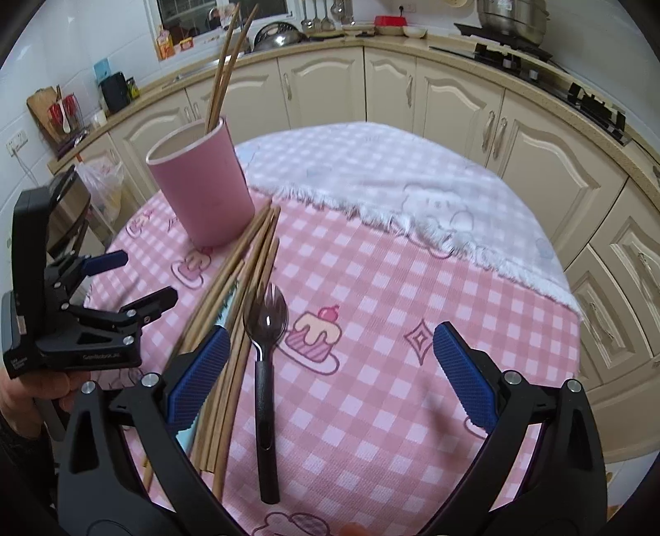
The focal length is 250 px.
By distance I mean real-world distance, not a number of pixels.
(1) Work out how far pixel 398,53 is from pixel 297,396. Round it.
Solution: 113 cm
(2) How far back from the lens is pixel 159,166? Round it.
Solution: 16 cm
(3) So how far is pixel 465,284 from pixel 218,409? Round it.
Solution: 21 cm
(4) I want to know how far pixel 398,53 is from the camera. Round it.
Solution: 77 cm
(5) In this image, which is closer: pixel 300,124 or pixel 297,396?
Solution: pixel 297,396
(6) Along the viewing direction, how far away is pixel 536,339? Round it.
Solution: 15 cm
